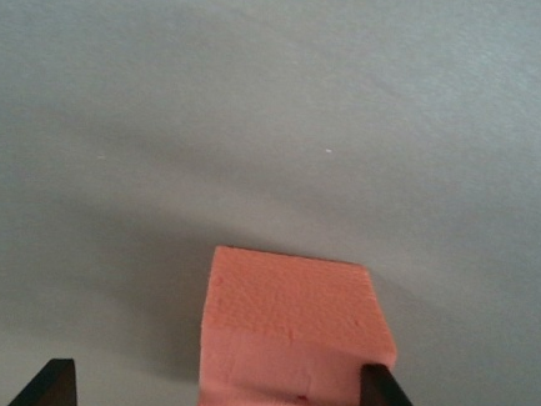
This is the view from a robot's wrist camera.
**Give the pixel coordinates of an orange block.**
(284, 382)

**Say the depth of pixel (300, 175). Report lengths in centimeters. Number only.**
17.9

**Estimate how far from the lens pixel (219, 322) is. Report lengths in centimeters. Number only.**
14.1

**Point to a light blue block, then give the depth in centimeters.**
not found

